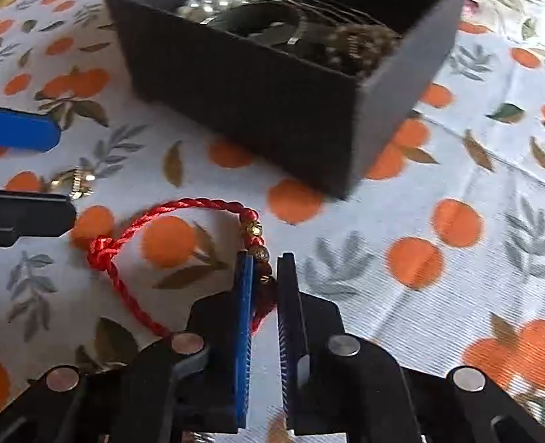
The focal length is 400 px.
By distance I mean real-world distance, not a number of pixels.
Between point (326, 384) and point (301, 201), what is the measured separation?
0.083 metres

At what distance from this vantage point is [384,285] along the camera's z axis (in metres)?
0.131

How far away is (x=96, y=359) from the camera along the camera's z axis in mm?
121

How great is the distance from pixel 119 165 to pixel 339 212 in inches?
3.75

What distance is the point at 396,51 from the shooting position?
0.108 meters

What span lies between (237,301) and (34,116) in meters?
0.132

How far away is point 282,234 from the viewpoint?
0.144 meters

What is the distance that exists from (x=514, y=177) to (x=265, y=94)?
11.2 cm

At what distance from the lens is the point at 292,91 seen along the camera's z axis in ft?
0.388

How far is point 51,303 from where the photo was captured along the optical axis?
0.430ft

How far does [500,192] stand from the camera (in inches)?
5.80

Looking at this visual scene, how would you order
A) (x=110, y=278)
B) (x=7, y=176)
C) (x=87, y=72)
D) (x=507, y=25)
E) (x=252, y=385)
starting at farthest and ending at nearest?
(x=507, y=25), (x=87, y=72), (x=7, y=176), (x=110, y=278), (x=252, y=385)

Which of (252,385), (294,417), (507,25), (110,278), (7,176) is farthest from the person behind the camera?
(507,25)

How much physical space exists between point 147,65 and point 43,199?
0.080 meters

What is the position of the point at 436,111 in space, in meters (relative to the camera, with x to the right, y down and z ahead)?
(0.078, -0.049, 0.172)

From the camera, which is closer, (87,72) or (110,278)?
(110,278)

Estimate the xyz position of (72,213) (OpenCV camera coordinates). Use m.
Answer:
(-0.070, -0.001, 0.130)

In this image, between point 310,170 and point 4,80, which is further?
point 4,80

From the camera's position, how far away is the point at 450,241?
0.452 ft

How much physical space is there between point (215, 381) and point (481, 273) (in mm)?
102

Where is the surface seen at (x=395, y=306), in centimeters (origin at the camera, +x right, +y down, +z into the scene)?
(4.0, 2.9, 12.7)

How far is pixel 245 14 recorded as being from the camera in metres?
0.175

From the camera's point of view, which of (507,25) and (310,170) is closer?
(310,170)
